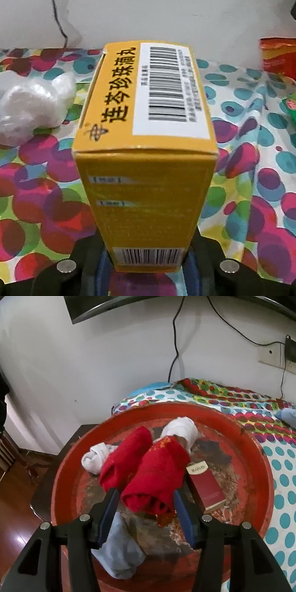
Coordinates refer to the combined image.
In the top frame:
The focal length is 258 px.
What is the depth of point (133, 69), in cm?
6.7
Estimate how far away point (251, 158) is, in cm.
15.9
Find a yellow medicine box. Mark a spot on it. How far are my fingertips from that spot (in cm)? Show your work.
Where the fingertips would meet: pixel (148, 222), depth: about 12.9 cm
Yellow medicine box: pixel (147, 140), depth: about 5.1 cm
Ahead = object depth - fingertip depth = 5.1 - 12.9 = -7.8 cm
Right of the fingertips: about -0.1 cm
Down from the fingertips: about -3.9 cm
Distance = sqrt(ahead^2 + right^2 + down^2) = sqrt((-7.8)^2 + (-0.1)^2 + (-3.9)^2) = 8.7 cm
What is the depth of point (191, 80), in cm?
6.4
